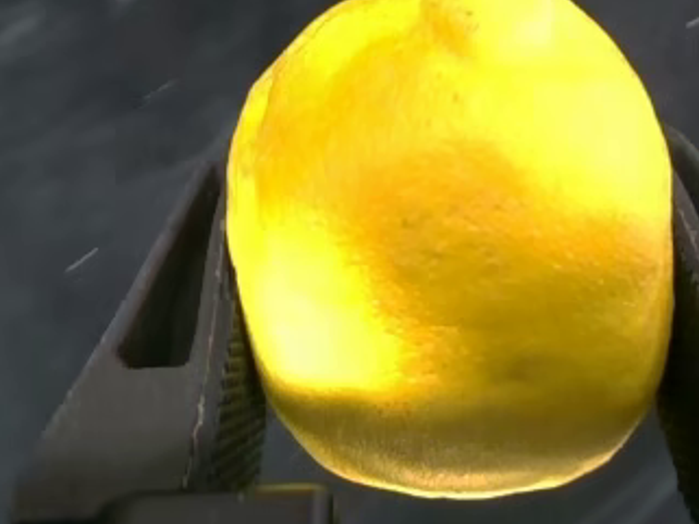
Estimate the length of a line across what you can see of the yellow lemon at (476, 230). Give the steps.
Real size ≈ 5.3 cm
Endpoints: (229, 237), (669, 225)
Size in pixels = √((669 − 229)² + (237 − 225)²) = 440 px
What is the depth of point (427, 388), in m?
0.08
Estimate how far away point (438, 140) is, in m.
0.07
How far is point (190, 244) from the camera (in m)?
0.10
